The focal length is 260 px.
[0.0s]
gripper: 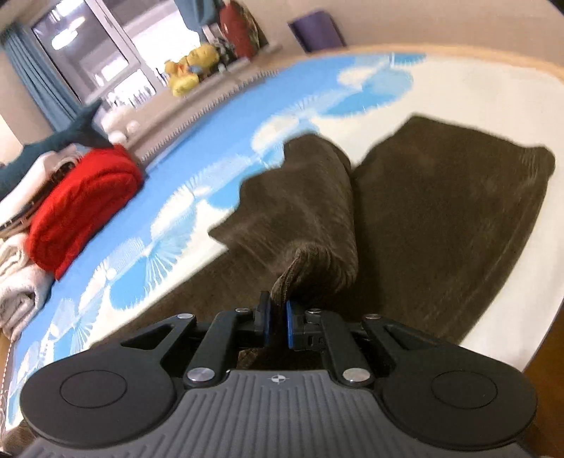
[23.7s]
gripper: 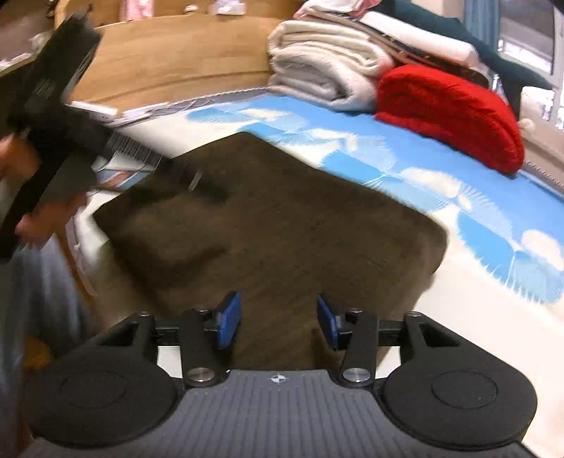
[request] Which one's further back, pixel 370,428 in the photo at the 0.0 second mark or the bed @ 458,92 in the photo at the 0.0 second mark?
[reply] the bed @ 458,92 in the photo at the 0.0 second mark
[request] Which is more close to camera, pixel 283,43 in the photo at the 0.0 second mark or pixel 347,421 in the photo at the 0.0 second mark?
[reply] pixel 347,421 in the photo at the 0.0 second mark
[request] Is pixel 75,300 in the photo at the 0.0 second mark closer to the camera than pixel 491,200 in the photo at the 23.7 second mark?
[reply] no
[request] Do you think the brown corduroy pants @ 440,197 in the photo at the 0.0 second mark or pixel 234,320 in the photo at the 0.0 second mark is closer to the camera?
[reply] pixel 234,320 in the photo at the 0.0 second mark
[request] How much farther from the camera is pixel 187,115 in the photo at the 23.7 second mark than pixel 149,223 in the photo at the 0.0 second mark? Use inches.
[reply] 9.5 inches
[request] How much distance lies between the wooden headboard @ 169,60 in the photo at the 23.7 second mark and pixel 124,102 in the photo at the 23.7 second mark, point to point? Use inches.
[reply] about 10.1 inches
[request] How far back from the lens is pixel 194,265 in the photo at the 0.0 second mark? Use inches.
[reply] about 14.4 inches
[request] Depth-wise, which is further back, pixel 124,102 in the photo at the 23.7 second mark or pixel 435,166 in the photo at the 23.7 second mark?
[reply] pixel 124,102 in the photo at the 23.7 second mark
